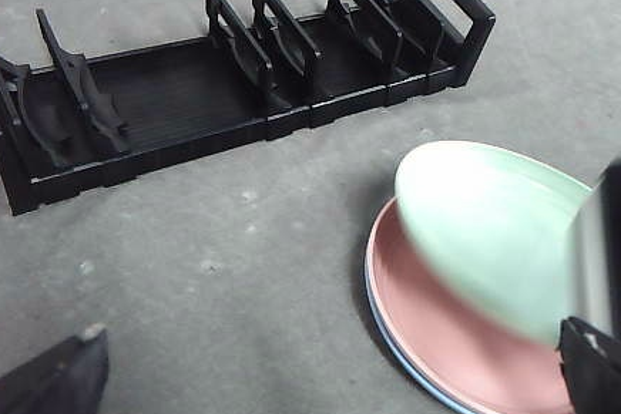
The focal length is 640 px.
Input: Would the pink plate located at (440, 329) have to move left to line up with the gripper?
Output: yes
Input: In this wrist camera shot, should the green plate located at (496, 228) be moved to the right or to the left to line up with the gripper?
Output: left
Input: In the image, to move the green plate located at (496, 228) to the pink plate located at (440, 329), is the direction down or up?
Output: down
